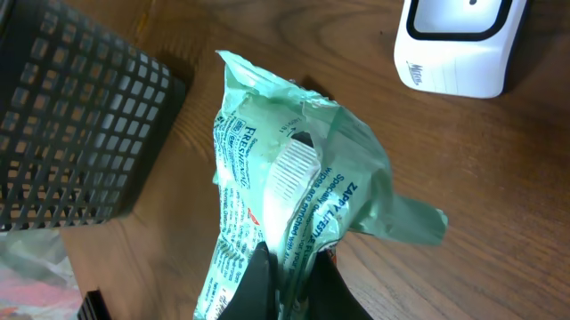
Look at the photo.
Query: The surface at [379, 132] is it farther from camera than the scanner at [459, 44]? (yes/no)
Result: Yes
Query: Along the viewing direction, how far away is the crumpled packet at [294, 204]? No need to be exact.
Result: 77 mm
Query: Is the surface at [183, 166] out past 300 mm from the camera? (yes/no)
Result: Yes
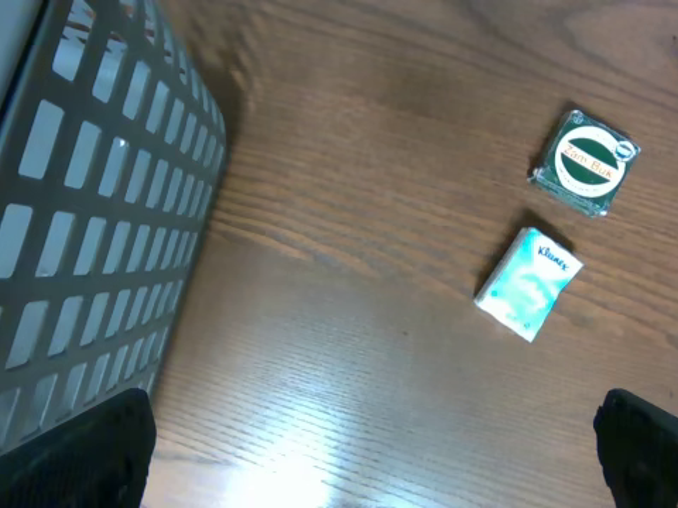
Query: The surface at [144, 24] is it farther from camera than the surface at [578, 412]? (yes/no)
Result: No
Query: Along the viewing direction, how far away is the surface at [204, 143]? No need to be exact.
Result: 324 mm
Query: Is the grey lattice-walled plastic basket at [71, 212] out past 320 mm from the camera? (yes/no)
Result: No
